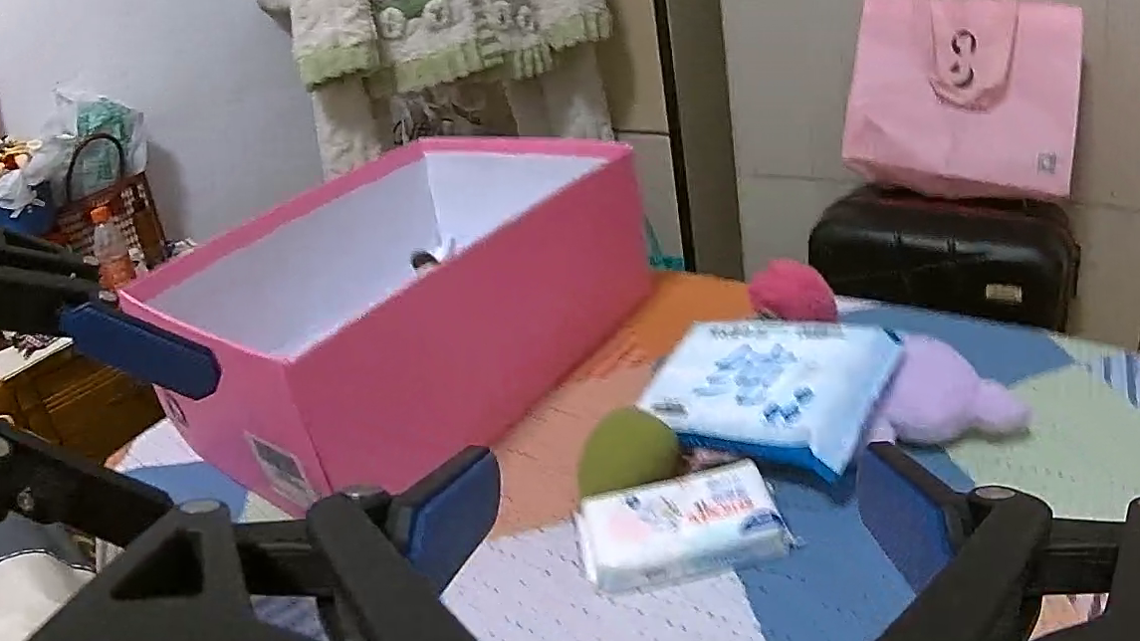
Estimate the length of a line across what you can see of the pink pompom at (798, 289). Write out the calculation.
Physical size ≈ 4.6 cm
Edges: (749, 288), (831, 291)
Size in the image = √((831 − 749)² + (291 − 288)²) = 82 px
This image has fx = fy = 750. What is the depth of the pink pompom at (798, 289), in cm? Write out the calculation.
Depth = focal length × physical size ÷ size in the image = 750 × 4.6 ÷ 82 = 42.1 cm
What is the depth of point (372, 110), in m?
1.10
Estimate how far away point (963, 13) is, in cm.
89.2
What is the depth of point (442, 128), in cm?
161.8
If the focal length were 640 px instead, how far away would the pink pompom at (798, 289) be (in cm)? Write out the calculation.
Depth = focal length × physical size ÷ size in the image = 640 × 4.6 ÷ 82 = 35.9 cm
